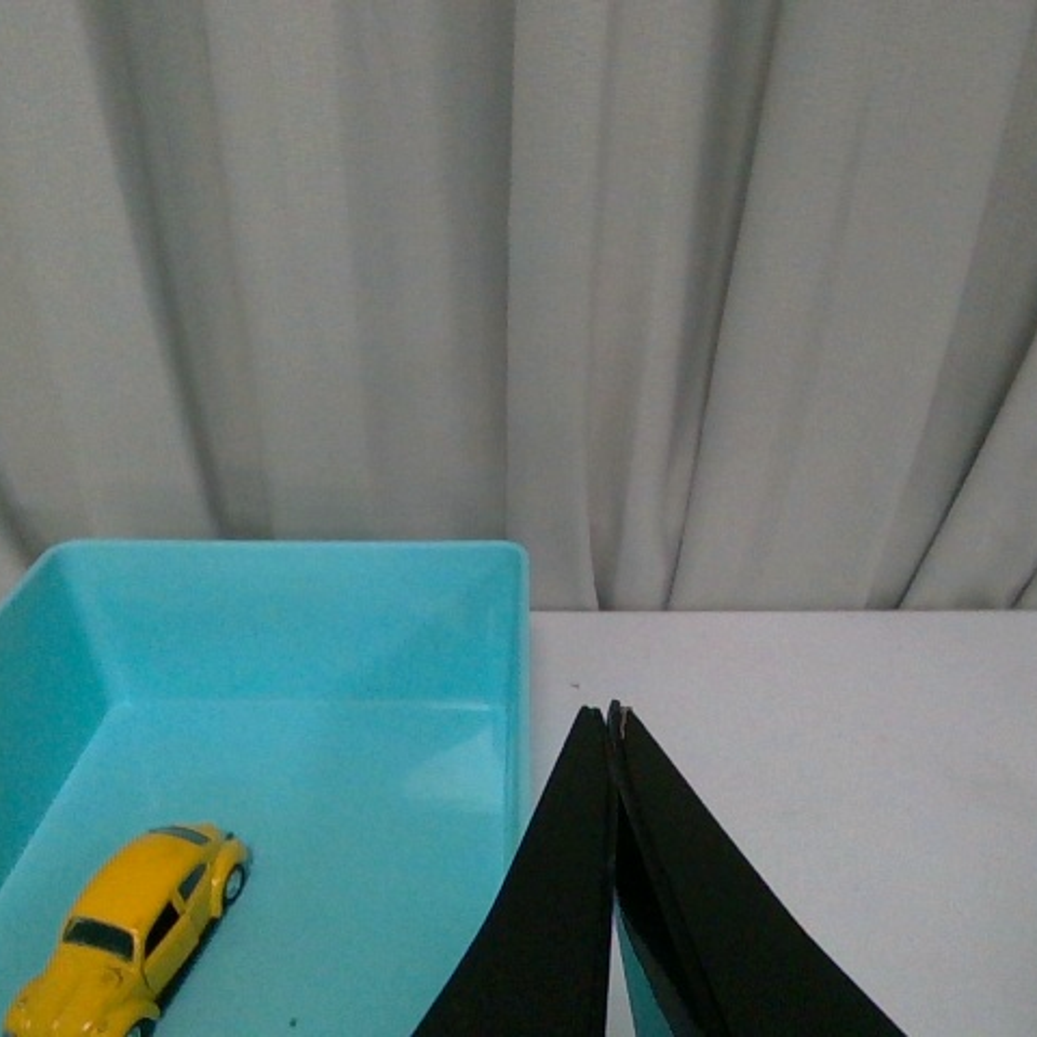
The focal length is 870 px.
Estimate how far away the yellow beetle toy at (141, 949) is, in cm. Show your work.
Real span: about 4.6 cm
Edges: (75, 906), (178, 973)
Span in pixels = sqrt((178 - 75)^2 + (973 - 906)^2) = 123 px
Distance = focal length * real span / span in pixels = 870 * 4.6 / 123 = 32.5 cm
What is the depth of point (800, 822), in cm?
41.8
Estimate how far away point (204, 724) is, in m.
0.466
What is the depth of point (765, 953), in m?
0.064
